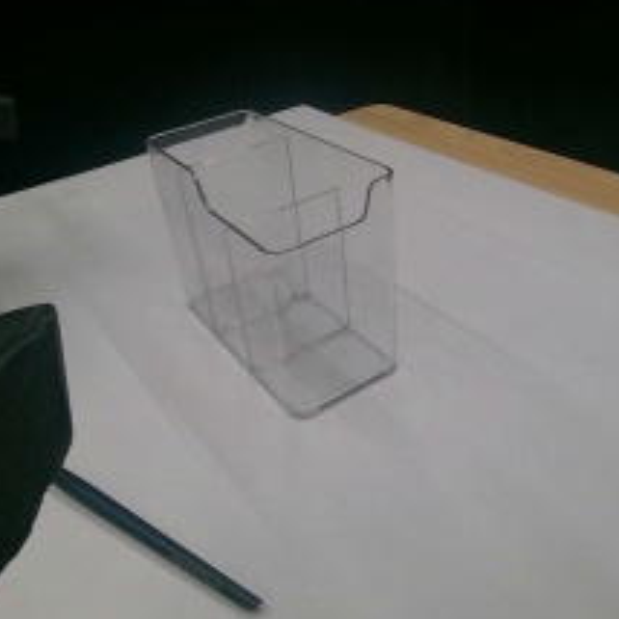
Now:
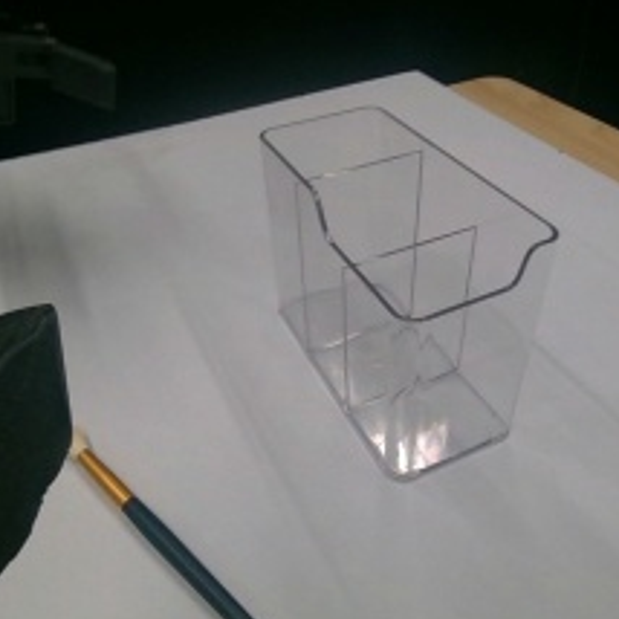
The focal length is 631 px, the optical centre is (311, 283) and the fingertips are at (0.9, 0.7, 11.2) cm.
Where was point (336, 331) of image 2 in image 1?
[235, 310]
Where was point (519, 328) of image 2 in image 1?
[385, 275]
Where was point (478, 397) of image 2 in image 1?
[368, 345]
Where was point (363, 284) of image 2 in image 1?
[240, 237]
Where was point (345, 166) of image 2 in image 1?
[222, 153]
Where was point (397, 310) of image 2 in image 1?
[266, 248]
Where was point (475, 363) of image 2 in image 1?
[363, 319]
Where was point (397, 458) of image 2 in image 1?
[298, 401]
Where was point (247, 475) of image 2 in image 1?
[166, 439]
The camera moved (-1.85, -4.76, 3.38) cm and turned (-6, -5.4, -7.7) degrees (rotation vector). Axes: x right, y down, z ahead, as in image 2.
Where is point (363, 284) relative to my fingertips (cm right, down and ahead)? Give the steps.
Match in image 1: (240, 237)
Lens distortion: small
Corrected for the turn = (240, 237) rotated by (6, 5.4, 7.7) degrees = (310, 165)
Parallax in y = 165 - 284 = -119 px
Pixels from centre = 165 - 283 = -118 px
Depth = (focal length * move down - pixels from centre * move ahead) / parallax = (631 * (-4.76) - (-118) * 3.38) / (-119) = (-3003.56 - (-398.84)) / (-119) = -2604.72 / (-119) = 21.9 cm
Right of the camera = (x - centre x) * depth / focal length = (363 - 311) * 21.9 / 631 = 1.8 cm
Down from the camera = (y - centre y) * depth / focal length = (284 - 283) * 21.9 / 631 = 0.0 cm
Offset = (right, down, depth) - fingertips = (1.8, 0.0, 21.9) - (0.9, 0.7, 11.2) = (0.9, -0.7, 10.7) cm
Between the fingers? no
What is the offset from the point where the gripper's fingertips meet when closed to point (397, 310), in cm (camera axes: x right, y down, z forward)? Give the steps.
Match in image 1: (266, 248)
Lens distortion: small
Corrected for the turn = (266, 248) rotated by (6, 5.4, 7.7) degrees = (335, 180)
Parallax in y = 180 - 310 = -130 px
Pixels from centre = 180 - 283 = -103 px
Depth = (focal length * move down - pixels from centre * move ahead) / parallax = (631 * (-4.76) - (-103) * 3.38) / (-130) = (-3003.56 - (-348.14)) / (-130) = -2655.42 / (-130) = 20.4 cm
Right of the camera = (x - centre x) * depth / focal length = (397 - 311) * 20.4 / 631 = 2.8 cm
Down from the camera = (y - centre y) * depth / focal length = (310 - 283) * 20.4 / 631 = 0.9 cm
Offset = (right, down, depth) - fingertips = (2.8, 0.9, 20.4) - (0.9, 0.7, 11.2) = (1.9, 0.2, 9.2) cm
Between the fingers? no
